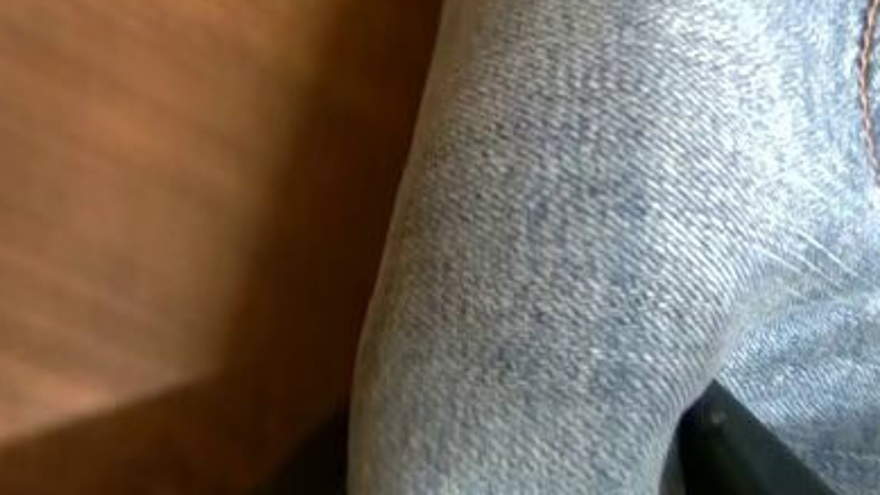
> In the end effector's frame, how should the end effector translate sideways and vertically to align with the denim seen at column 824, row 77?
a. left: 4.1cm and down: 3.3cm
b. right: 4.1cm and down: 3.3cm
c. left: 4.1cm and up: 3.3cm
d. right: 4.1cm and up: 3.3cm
d
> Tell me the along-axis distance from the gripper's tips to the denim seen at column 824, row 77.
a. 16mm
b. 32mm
b
